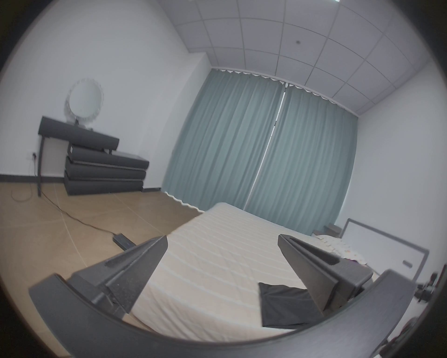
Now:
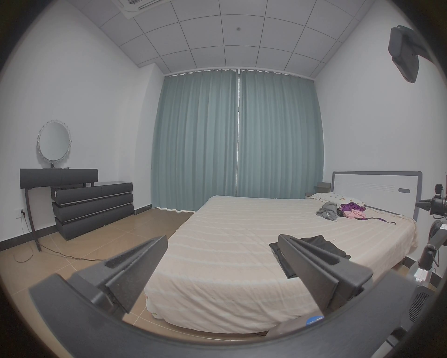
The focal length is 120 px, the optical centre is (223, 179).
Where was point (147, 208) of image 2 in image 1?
[155, 190]
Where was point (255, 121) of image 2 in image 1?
[288, 141]
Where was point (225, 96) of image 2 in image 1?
[266, 106]
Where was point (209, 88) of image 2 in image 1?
[252, 93]
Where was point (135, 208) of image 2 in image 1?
[144, 187]
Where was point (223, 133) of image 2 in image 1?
[252, 142]
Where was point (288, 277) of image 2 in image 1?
[263, 325]
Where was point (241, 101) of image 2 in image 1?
[280, 117]
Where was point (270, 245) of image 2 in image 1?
[259, 284]
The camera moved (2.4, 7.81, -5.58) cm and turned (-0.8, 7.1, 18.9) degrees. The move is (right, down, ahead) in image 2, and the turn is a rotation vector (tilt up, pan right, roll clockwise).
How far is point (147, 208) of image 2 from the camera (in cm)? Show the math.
Match in image 1: (155, 190)
Lens distortion: too large to triangulate
Depth by eye ≈ 203.1 cm
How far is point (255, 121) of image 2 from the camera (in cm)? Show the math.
Match in image 1: (288, 141)
Lens distortion: too large to triangulate
Depth by eye ≈ 195.6 cm
